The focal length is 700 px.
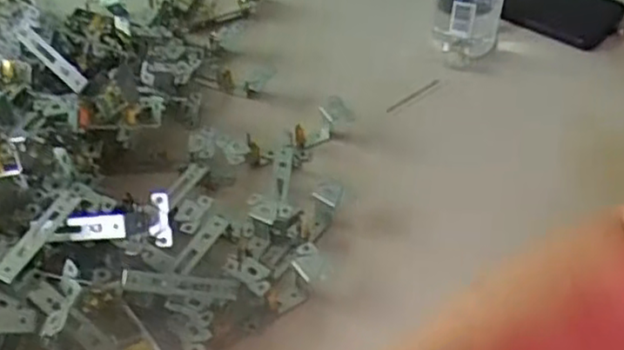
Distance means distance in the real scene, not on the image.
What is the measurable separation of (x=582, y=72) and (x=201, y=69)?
0.336 meters

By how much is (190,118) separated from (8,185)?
172 mm

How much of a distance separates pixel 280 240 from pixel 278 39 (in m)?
0.294

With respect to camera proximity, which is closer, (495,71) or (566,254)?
(566,254)

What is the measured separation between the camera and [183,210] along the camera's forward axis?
474 mm

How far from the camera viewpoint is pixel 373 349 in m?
0.441

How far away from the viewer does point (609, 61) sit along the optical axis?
0.632 metres

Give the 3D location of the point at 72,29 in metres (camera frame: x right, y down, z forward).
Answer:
(-0.209, -0.127, 0.592)

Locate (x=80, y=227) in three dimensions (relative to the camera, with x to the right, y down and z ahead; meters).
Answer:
(-0.142, 0.032, 0.417)

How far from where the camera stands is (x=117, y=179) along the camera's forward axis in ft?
1.733

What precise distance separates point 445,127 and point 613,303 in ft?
0.875

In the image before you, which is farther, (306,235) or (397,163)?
(397,163)

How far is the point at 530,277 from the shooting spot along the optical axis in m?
0.344

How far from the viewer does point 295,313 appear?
44.5cm

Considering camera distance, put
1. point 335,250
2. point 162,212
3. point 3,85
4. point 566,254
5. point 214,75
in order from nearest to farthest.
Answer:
point 566,254
point 162,212
point 335,250
point 3,85
point 214,75

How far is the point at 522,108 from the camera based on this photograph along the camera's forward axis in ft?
2.033

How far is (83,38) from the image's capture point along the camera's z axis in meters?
0.596

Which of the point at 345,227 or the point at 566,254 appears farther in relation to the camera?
the point at 345,227

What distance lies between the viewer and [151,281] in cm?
40.6

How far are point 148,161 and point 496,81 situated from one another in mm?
308

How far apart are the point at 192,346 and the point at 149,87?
0.760 ft

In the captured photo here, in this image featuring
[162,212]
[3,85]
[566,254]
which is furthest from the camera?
[3,85]

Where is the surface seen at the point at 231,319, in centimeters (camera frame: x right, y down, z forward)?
(-5.1, 9.1, 43.7)
